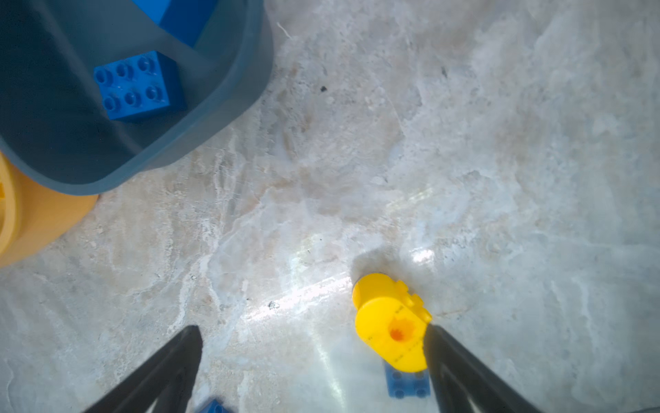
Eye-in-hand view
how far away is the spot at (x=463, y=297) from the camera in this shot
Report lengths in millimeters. 180 millimetres
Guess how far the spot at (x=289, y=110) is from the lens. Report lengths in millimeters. 166 millimetres
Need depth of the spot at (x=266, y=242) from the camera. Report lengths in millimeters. 190 millimetres
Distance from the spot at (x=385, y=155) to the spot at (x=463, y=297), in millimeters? 121 millimetres
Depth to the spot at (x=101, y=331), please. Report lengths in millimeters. 230 millimetres
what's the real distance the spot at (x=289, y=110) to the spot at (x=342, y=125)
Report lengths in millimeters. 39 millimetres
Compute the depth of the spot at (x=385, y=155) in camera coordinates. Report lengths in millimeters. 165 millimetres
